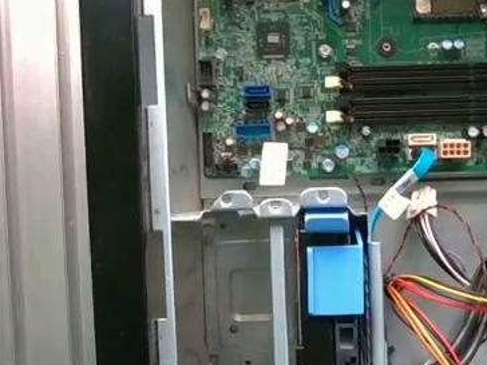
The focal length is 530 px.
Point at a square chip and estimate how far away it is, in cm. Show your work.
Position in the image: (272, 34)
Edges: (273, 23), (273, 58)
Apparent size = 58 − 23 = 35 px
Physical size ≈ 2.2 cm
Distance from the camera = focal length × physical size / apparent size = 530 × 2.2 / 35 = 33.3 cm
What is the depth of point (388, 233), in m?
0.347
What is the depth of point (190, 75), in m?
0.321
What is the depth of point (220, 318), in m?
0.353
